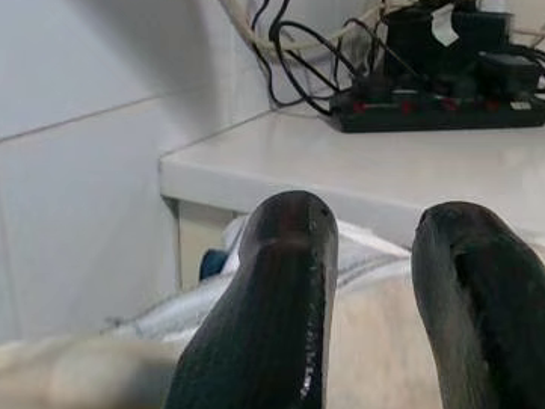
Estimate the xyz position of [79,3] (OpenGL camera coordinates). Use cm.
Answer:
(-12.5, 13.1, -39.9)

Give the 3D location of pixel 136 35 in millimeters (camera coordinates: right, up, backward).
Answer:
(-100, 126, -455)

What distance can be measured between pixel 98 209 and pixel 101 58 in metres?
0.109

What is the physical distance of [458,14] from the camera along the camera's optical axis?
72.9cm

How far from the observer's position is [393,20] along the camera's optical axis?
763mm

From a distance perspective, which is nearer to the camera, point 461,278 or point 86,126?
point 461,278

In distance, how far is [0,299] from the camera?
393 mm

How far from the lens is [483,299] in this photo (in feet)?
0.227

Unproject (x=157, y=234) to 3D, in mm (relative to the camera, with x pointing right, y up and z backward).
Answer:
(-96, -24, -531)

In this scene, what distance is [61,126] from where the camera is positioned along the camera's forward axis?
0.408 meters

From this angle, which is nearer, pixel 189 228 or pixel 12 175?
pixel 12 175

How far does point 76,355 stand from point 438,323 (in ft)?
0.344

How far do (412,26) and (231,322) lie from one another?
736mm

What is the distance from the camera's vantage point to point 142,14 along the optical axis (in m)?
0.455

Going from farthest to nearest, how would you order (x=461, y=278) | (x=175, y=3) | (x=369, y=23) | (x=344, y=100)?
(x=369, y=23)
(x=344, y=100)
(x=175, y=3)
(x=461, y=278)

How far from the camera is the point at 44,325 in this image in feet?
1.418

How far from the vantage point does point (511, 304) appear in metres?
0.067

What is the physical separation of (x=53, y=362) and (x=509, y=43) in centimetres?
73.8

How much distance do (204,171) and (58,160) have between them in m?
0.125

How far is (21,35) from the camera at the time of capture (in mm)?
366

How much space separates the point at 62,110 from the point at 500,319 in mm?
384

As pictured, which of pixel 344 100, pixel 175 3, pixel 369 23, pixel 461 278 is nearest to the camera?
pixel 461 278

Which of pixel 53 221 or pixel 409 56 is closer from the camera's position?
pixel 53 221
